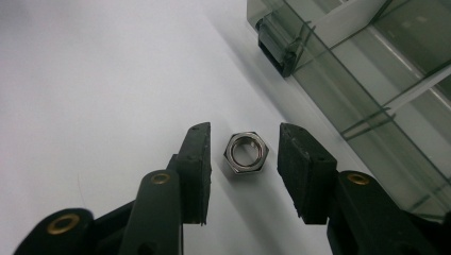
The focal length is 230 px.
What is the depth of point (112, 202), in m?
0.125
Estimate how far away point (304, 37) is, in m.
0.104
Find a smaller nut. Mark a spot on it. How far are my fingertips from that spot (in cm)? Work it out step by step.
Where the fingertips would meet: pixel (243, 140), depth ≈ 11.2 cm
Smaller nut: pixel (249, 138), depth ≈ 12.1 cm
Forward = object depth - fingertip depth = 12.1 - 11.2 = 0.9 cm
Right of the fingertips ≈ 0.4 cm
Down from the fingertips ≈ -0.1 cm
Total distance = sqrt(forward^2 + right^2 + down^2) = sqrt(0.9^2 + 0.4^2 + (-0.1)^2) = 1.0 cm
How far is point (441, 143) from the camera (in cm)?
12.5
